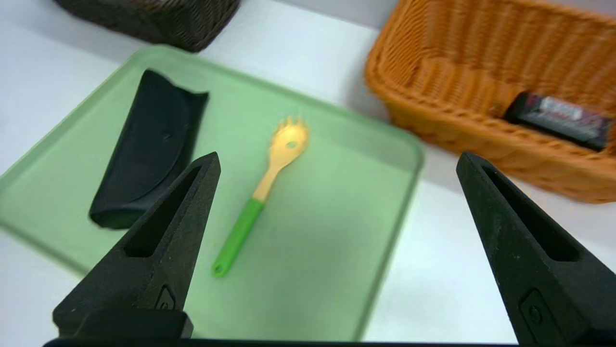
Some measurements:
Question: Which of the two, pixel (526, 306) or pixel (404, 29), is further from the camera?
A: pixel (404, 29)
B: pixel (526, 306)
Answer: A

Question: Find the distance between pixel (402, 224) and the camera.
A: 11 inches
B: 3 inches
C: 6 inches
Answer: A

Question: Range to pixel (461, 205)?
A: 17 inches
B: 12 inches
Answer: B

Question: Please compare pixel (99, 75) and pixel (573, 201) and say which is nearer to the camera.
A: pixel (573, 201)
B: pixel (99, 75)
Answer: A

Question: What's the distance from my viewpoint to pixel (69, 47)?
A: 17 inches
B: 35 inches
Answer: A

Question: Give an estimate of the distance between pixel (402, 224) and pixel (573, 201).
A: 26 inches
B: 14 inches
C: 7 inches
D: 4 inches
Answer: C

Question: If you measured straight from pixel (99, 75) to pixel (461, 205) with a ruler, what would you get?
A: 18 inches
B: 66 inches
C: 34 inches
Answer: A

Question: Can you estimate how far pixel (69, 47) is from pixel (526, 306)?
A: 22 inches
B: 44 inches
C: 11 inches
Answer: A

